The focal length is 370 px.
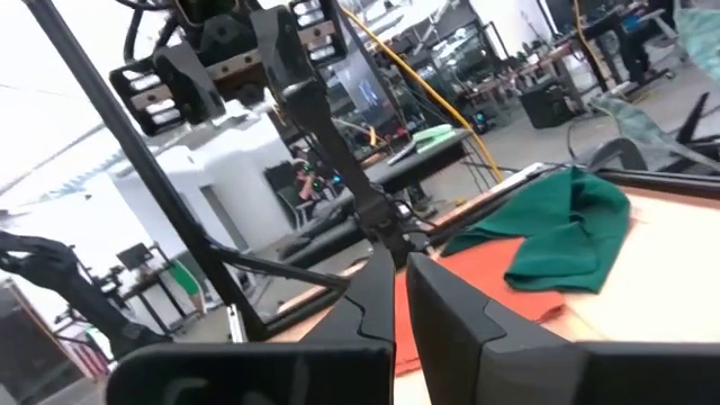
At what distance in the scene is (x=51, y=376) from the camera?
4155 mm

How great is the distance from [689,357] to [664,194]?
0.61m

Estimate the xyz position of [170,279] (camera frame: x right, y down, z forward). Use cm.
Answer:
(-205.4, 80.4, 401.4)

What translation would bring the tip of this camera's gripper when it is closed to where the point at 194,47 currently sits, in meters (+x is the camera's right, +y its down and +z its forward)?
(-0.141, -0.146, 0.182)

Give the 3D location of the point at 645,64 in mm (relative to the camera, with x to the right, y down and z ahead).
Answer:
(3050, -1501, 3826)

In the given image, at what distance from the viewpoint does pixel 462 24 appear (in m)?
4.87

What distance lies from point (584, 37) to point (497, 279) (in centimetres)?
461.6

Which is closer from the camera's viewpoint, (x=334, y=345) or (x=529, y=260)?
(x=334, y=345)

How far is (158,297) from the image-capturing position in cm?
402.4

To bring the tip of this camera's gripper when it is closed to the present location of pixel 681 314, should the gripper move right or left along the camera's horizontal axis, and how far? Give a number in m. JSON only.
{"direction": "right", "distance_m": 0.274}

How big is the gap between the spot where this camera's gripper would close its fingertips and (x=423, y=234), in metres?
0.69

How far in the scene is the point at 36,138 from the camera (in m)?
4.09

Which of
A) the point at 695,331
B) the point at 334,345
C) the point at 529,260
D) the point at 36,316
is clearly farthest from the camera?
the point at 36,316

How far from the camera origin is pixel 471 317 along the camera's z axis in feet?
0.22

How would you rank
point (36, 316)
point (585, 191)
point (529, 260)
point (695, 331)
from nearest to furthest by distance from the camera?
point (695, 331)
point (529, 260)
point (585, 191)
point (36, 316)

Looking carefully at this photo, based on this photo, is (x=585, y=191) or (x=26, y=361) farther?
(x=26, y=361)

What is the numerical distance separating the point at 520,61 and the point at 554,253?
497.7cm

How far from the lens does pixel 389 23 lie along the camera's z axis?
4964mm

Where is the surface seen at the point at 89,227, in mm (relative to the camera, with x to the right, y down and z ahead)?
(-3062, 242, 4153)

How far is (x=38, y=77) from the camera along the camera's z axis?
12.811 ft

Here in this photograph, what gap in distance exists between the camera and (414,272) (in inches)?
3.64

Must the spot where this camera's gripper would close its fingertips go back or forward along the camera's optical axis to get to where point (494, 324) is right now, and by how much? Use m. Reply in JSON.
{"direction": "back", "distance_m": 0.044}

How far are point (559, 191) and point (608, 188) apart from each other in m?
0.06

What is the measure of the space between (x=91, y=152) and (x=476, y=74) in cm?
493.3

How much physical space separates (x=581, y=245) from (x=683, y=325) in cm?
17.2

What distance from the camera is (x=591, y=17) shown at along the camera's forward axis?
158.05 inches
